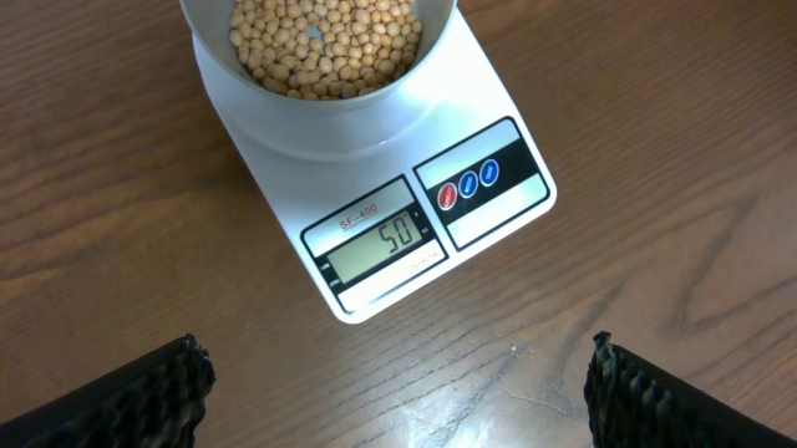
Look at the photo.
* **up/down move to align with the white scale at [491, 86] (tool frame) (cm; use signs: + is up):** 4
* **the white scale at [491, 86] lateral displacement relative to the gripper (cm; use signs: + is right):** 5
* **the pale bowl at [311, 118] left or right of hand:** left
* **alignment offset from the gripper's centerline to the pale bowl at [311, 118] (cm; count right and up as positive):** (-4, 3)
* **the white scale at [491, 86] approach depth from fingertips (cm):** 18
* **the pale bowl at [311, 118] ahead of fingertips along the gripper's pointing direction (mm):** 126
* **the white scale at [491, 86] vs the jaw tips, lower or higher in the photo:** higher
